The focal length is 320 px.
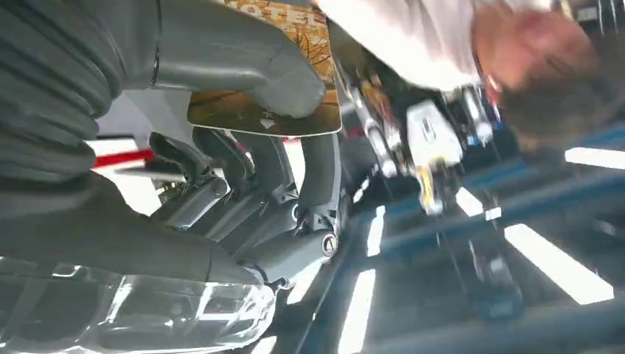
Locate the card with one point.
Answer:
(243, 110)

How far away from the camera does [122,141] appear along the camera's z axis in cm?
261.3
